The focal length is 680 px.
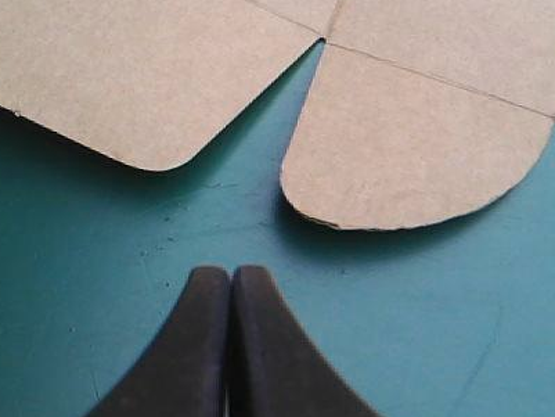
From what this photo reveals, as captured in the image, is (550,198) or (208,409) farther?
(550,198)

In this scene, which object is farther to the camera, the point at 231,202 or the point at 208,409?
the point at 231,202

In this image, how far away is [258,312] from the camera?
0.333 ft

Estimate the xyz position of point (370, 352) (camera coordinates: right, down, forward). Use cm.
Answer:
(3.1, 4.8, 24.0)

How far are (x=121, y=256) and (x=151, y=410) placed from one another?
0.174m

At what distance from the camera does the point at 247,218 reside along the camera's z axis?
10.12 inches

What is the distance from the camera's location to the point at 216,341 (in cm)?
9.4

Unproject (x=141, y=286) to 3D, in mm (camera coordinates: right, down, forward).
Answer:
(-48, 27, 241)

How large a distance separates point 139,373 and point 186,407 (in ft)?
0.033

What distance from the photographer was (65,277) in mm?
240

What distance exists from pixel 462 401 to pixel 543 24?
0.167 m

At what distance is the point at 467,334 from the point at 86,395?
0.424 feet

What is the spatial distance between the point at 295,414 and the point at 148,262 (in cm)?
17.4

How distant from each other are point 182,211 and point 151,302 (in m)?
0.036

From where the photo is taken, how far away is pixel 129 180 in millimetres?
257

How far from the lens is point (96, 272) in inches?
9.52

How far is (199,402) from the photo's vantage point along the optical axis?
7.9 cm

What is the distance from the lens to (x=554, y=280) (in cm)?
25.9

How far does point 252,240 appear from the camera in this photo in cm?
25.3

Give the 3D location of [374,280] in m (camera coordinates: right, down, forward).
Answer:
(0.034, 0.025, 0.251)

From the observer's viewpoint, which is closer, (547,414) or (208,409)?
(208,409)
